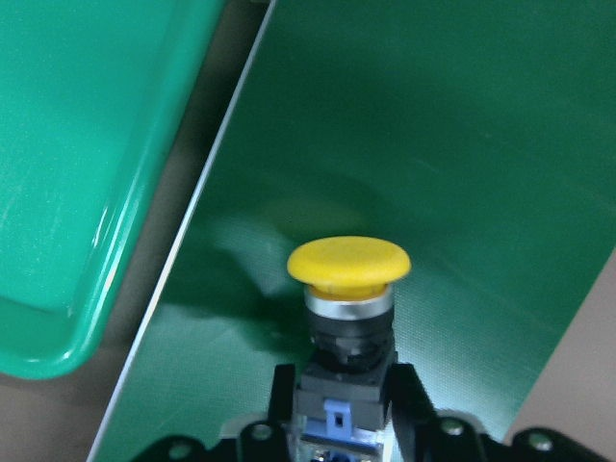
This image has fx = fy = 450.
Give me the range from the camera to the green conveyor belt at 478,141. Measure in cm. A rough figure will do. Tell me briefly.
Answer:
Close to 15 centimeters.
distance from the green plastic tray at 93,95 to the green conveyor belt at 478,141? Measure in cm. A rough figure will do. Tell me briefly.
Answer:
It's about 16 centimeters.
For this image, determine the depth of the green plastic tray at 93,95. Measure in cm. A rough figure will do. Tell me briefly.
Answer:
Roughly 19 centimeters.
